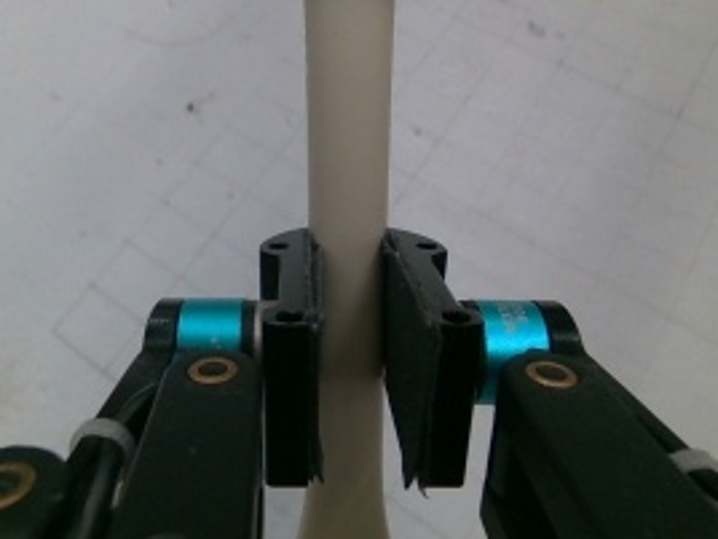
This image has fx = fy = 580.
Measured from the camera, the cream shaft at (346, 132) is 0.09m away.
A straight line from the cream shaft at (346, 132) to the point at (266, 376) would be 0.04m long.
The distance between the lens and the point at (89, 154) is 0.21m.
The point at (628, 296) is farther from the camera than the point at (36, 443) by 0.03m.
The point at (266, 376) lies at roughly 0.08m from the camera.
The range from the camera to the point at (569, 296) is 0.20m.
